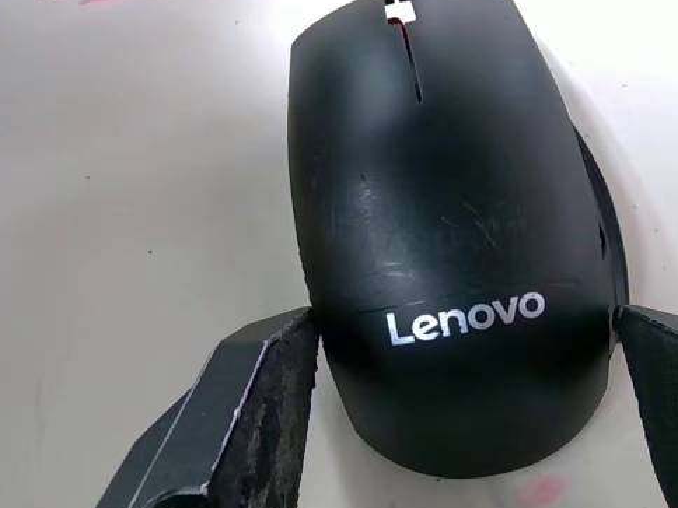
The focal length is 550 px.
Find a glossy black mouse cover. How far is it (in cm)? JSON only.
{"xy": [460, 234], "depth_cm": 9.6}
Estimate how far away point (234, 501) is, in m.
0.060
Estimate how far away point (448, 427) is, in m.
0.098
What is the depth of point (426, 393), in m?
0.096
